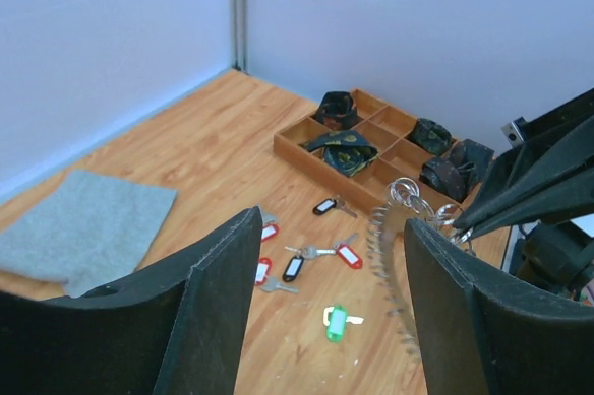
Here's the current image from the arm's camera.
fingertips → the black-tagged key seen at (292,269): 0.44m
